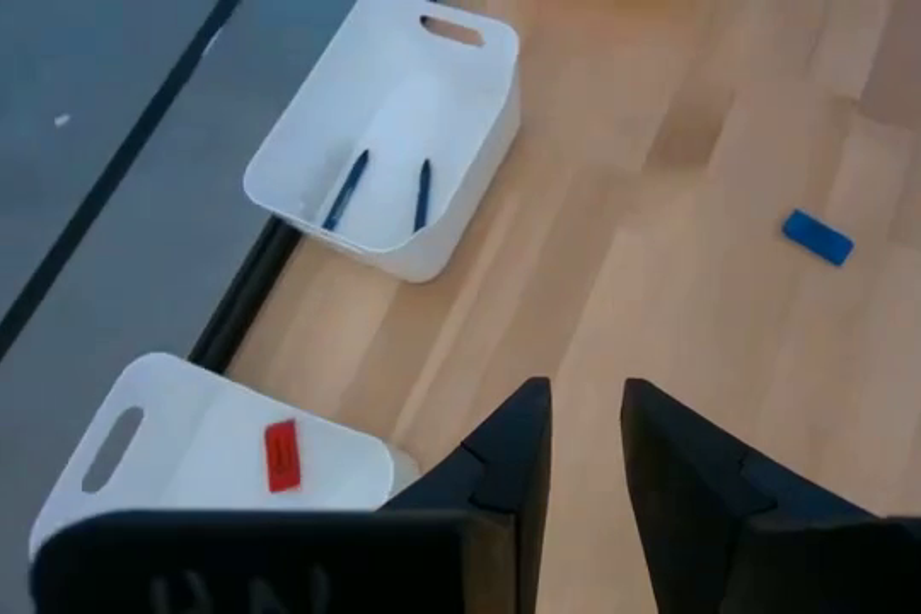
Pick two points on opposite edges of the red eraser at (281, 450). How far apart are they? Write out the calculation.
Real span ≈ 4.7 cm
Opposite edges: (279, 424), (285, 490)
Span in pixels = √((285 - 279)² + (490 - 424)²) = 66 px
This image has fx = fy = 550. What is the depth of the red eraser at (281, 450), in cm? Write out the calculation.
Distance from the camera = focal length × real span / span in pixels = 550 × 4.7 / 66 = 39.2 cm
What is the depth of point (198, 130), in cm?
156.8
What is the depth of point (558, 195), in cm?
44.4
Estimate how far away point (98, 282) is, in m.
1.463
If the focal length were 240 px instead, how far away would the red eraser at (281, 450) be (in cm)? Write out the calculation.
Distance from the camera = focal length × real span / span in pixels = 240 × 4.7 / 66 = 17.1 cm
